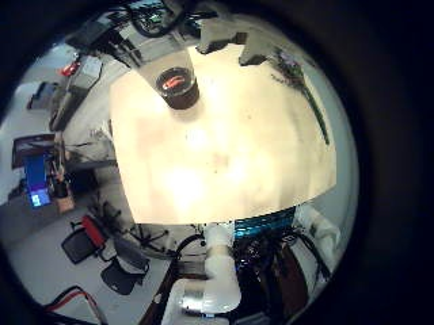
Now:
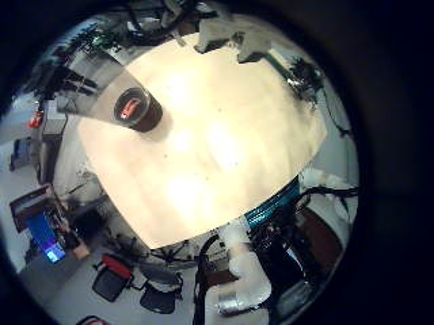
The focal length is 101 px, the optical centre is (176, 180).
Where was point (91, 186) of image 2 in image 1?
[99, 146]
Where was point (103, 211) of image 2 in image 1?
[100, 176]
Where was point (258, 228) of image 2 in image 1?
[241, 241]
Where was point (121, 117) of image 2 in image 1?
[162, 86]
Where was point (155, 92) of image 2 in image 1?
[198, 79]
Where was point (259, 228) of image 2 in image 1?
[243, 242]
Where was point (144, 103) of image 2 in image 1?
[188, 82]
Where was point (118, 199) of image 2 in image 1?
[124, 163]
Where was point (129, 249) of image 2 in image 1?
[110, 220]
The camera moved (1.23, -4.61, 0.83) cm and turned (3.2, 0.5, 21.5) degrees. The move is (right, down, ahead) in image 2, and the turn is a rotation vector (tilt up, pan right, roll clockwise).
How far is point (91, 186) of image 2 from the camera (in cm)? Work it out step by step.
Same point in image 1: (99, 146)
Lens distortion: too large to triangulate
Depth by eye ≈ 140.5 cm
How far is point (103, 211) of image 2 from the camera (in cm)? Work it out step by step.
Same point in image 1: (100, 176)
Lens distortion: too large to triangulate
Depth by eye ≈ 153.2 cm
